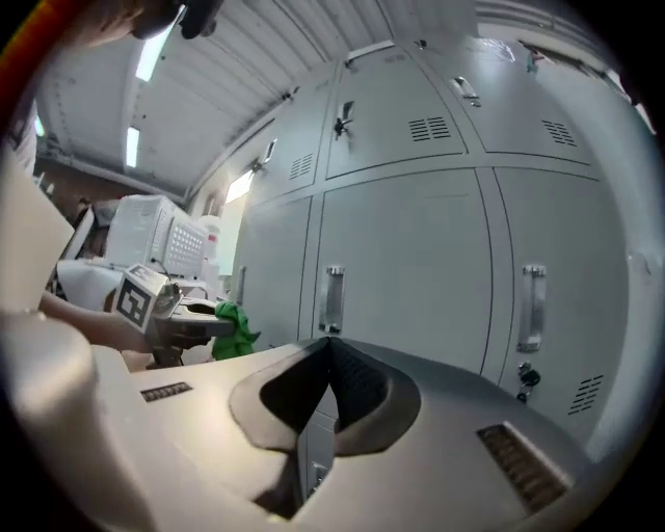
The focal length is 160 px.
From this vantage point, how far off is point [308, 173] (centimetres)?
33.0
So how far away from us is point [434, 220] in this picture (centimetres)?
19.2
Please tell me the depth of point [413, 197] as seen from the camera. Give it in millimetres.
211
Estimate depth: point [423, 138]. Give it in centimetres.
21.0
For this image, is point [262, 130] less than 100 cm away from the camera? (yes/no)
no
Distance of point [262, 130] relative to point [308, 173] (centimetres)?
222.5
